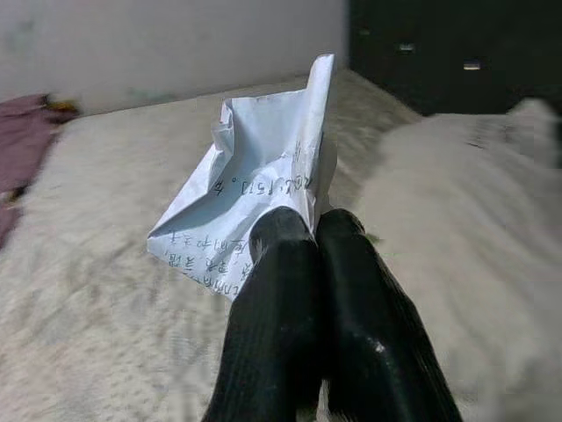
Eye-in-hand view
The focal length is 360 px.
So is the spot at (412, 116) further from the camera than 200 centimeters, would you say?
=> No
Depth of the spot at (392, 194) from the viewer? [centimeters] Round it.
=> Roughly 52 centimeters
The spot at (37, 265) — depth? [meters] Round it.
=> Roughly 0.70 meters
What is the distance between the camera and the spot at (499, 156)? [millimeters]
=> Roughly 532 millimeters
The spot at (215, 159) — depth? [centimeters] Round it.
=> Roughly 13 centimeters
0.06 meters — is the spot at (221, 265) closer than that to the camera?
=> No
